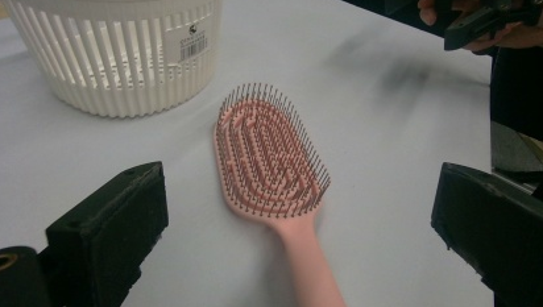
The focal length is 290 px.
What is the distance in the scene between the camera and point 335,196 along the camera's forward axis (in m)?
0.22

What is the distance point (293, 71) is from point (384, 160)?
154 millimetres

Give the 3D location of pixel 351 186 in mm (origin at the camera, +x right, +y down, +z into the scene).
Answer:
(64, 27, 230)

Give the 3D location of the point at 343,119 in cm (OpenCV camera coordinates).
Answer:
(7.4, -3.5, 29.2)

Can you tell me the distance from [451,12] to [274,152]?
27.3 cm

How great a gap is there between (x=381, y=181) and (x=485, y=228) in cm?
17.2

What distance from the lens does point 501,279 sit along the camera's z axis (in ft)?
0.22

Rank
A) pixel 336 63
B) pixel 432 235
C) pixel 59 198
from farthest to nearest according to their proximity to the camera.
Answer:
pixel 336 63 > pixel 432 235 > pixel 59 198

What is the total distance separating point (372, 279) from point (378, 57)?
328 millimetres

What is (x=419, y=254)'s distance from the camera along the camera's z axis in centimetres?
19.7

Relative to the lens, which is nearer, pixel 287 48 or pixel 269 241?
pixel 269 241

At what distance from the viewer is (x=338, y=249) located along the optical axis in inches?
7.45

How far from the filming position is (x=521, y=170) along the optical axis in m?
1.30

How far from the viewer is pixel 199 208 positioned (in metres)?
0.19

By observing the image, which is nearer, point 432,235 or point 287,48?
point 432,235

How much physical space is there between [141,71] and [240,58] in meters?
0.16

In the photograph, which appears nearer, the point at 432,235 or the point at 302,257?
the point at 302,257

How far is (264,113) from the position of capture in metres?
0.25

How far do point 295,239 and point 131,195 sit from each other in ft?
0.39

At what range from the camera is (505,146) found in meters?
1.41

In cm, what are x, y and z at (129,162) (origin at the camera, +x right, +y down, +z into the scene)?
(-10.4, 0.7, 20.9)

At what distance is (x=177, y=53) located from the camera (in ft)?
0.70

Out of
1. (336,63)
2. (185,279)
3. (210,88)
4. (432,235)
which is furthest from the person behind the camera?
(336,63)
